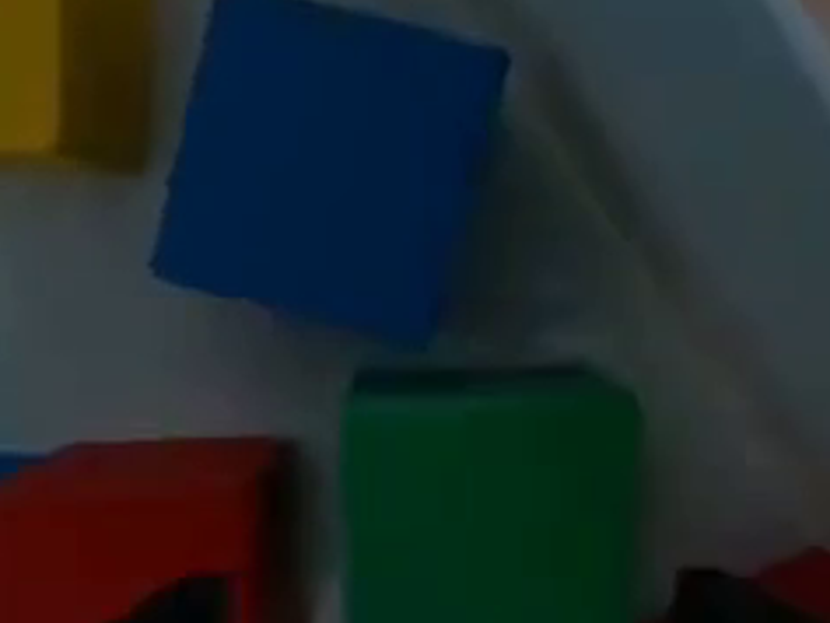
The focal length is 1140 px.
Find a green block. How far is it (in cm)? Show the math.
Pixel: (488, 463)
Opposite edges: (344, 525), (635, 525)
Apparent size = 635 - 344 = 291 px
Physical size ≈ 3.0 cm
Depth = focal length * physical size / apparent size = 1140 * 3.0 / 291 = 11.8 cm
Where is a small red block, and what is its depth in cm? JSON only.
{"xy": [124, 516], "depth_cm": 12.4}
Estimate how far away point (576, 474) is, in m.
0.118
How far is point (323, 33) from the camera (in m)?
0.115
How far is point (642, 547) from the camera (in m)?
0.151
